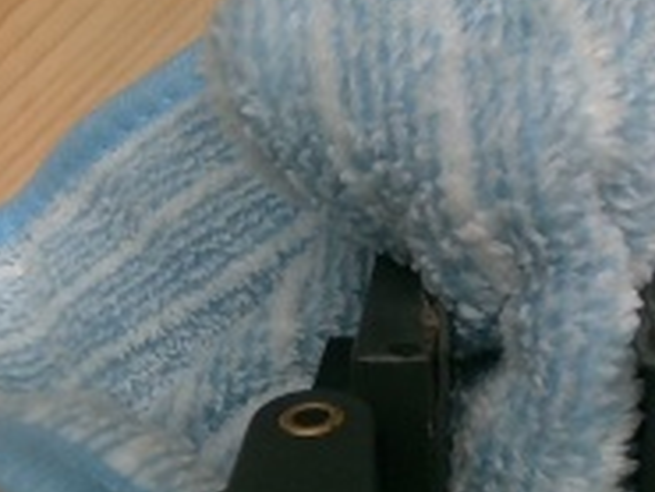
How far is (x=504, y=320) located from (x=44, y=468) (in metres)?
0.068

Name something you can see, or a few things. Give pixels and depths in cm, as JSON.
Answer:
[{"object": "blue-and-white striped towel", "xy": [493, 58], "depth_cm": 9.0}]

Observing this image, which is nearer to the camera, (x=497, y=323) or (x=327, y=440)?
(x=327, y=440)

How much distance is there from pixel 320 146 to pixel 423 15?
0.020 m

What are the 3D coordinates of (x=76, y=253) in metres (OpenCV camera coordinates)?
(-0.043, 0.001, 0.142)

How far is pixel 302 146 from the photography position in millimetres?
99

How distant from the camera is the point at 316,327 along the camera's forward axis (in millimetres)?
113

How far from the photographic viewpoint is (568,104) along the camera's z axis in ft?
0.282

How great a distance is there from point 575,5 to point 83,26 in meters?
0.118

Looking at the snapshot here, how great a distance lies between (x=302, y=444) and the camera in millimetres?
69

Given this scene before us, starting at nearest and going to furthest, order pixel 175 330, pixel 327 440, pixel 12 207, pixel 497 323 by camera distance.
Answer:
pixel 327 440 < pixel 497 323 < pixel 175 330 < pixel 12 207

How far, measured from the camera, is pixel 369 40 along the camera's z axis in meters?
0.095

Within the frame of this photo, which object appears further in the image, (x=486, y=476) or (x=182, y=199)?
(x=182, y=199)

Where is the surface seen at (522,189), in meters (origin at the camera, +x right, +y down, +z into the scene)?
(0.023, -0.007, 0.086)

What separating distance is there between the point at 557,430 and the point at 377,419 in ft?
0.068

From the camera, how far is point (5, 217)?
146 millimetres

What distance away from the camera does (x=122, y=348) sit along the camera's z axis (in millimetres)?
130

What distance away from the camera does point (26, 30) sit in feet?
0.574
